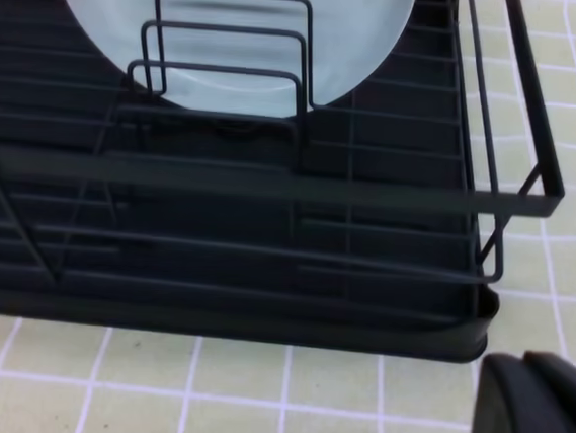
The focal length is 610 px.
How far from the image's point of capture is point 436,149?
1.376ft

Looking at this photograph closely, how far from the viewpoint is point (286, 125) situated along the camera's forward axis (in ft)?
1.296

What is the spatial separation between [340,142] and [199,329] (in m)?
0.161

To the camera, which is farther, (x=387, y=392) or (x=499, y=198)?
(x=387, y=392)

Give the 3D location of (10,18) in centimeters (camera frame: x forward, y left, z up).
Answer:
(46.3, 20.7, 14.7)

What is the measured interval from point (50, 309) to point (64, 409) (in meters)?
0.056

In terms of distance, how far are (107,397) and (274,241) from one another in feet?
0.418

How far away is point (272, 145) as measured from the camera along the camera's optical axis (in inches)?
16.23

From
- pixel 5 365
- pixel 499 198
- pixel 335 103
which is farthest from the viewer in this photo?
pixel 335 103

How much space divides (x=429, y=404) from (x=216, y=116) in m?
0.210

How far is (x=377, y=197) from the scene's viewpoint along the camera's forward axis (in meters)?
0.242

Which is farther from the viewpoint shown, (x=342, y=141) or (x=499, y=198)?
(x=342, y=141)

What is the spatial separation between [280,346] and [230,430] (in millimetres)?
53

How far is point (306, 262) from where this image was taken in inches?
14.17

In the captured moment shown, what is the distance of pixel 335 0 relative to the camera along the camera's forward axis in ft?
1.179

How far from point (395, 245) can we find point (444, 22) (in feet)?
0.685

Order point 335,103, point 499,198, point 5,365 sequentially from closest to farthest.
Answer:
point 499,198, point 5,365, point 335,103

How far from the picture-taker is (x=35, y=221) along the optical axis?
36.8 cm

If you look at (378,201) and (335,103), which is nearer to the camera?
(378,201)

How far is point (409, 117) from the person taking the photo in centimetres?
42.9

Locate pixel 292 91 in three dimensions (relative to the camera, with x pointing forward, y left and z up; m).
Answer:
(0.390, -0.002, 0.078)

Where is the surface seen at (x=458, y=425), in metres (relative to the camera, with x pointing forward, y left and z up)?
(0.319, -0.087, -0.108)

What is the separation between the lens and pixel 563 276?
37.5 cm
